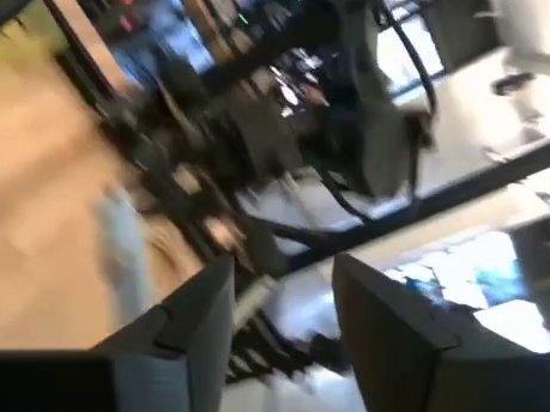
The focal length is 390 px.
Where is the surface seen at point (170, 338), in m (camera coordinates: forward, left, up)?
(0.060, 0.016, -0.021)

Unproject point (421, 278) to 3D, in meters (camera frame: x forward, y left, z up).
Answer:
(5.159, -1.893, -0.943)

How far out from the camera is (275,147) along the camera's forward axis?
0.287m

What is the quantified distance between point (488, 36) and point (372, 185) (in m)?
5.032

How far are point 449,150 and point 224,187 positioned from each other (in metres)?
4.924

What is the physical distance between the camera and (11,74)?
49.8 cm

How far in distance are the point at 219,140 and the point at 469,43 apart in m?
5.001

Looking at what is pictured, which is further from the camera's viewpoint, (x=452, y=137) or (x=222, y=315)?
(x=452, y=137)

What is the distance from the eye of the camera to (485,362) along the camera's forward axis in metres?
0.050

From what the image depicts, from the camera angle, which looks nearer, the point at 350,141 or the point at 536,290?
the point at 350,141

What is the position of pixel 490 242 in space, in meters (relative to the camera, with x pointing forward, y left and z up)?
(4.899, -2.634, -0.448)

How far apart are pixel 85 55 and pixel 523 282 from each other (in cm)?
551.5

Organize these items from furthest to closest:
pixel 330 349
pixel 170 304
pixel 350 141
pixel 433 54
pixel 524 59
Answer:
pixel 433 54 > pixel 524 59 > pixel 330 349 > pixel 350 141 > pixel 170 304

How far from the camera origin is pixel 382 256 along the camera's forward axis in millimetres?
5233

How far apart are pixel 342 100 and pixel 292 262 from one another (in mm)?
481

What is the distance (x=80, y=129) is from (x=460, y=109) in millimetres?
4805

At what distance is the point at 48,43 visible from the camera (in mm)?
512

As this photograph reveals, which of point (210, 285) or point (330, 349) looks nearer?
point (210, 285)

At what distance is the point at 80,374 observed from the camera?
0.111 feet

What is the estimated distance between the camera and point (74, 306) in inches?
17.32

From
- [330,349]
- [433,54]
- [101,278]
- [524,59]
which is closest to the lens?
[101,278]

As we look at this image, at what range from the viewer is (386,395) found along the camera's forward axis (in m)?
0.076

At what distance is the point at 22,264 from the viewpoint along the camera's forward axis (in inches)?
15.72
